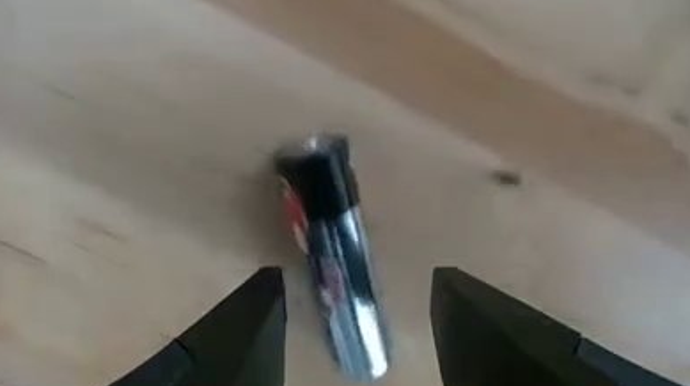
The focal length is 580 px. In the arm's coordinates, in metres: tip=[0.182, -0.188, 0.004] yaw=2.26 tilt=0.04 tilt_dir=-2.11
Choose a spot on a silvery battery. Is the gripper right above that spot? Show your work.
Silvery battery: pixel (311, 162)
Where the gripper would land: (366, 271)
Error right in the picture ~ -0.011 m
Error up in the picture ~ 0.022 m
Picture right, in the arm's axes = (cos(yaw), sin(yaw)) = (cos(2.26), sin(2.26)) = (-0.636, 0.772)
Picture up, in the arm's axes = (-sin(yaw), cos(yaw)) = (-0.772, -0.636)
Move = error right * picture right + error up * picture up = -0.011 * (-0.636, 0.772) + 0.022 * (-0.772, -0.636) = (-0.010, -0.022) m
Target = tip + move = (0.182, -0.188) + (-0.010, -0.022) = (0.172, -0.210) m
Distance to move = sqrt((-0.010)**2 + (-0.022)**2) = 0.024 m
Lined up (within 0.02 m)? 0.024 >= 0.02, so no
